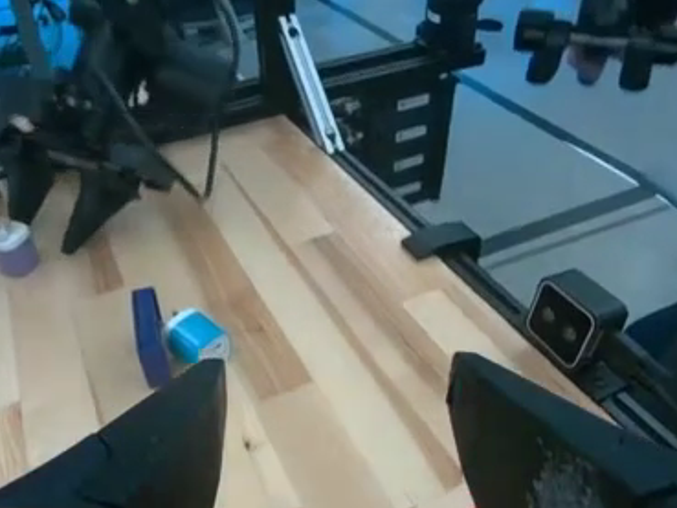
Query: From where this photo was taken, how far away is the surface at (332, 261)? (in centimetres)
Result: Maybe 47.6 centimetres.
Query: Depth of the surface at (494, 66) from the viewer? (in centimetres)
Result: It's about 308.7 centimetres away.
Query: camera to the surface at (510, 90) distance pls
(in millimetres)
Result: The surface at (510, 90) sits about 2844 millimetres away.
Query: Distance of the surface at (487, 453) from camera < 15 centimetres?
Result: Yes
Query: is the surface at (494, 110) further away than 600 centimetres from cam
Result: No
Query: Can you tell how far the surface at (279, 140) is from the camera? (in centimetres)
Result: Depth: 64.2 centimetres.
